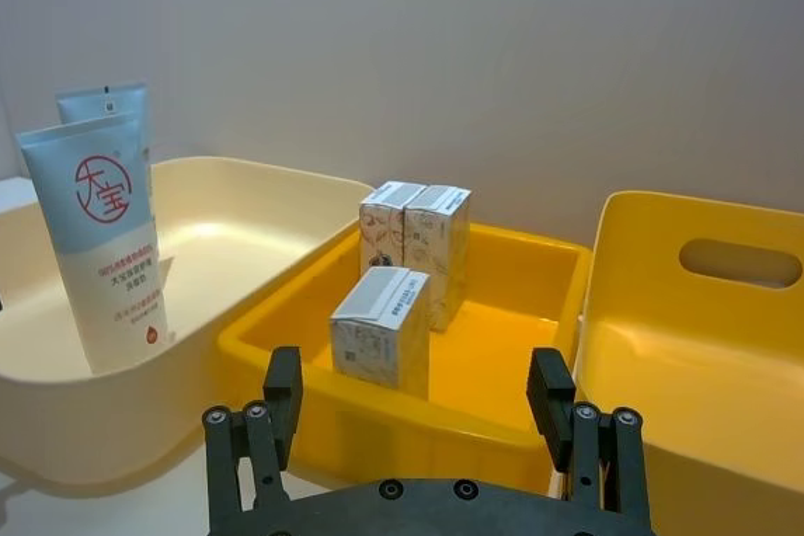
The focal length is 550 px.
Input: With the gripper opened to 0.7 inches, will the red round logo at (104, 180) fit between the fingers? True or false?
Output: False.
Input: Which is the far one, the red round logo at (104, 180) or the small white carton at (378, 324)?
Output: red round logo
